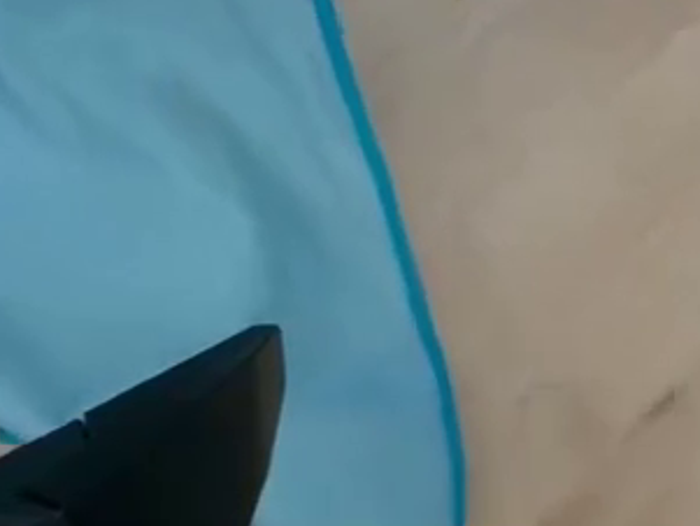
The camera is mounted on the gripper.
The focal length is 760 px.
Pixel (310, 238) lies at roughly 26 centimetres from the camera.
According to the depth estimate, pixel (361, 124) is 27 centimetres from the camera.
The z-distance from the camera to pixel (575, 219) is 27 centimetres.
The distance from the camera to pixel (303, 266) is 26 centimetres.
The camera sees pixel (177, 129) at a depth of 26 centimetres.
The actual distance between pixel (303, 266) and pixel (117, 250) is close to 6 centimetres.
